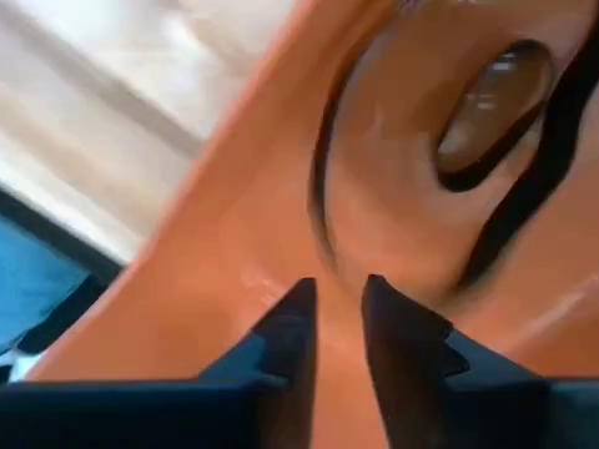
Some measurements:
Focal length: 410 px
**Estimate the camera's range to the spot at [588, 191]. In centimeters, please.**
15.3cm

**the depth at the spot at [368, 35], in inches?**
5.4in

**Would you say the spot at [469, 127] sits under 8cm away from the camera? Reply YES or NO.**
NO

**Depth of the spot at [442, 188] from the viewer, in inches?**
6.6in

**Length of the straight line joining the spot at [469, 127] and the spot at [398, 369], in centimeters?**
11.2cm

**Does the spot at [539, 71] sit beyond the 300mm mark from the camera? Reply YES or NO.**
NO

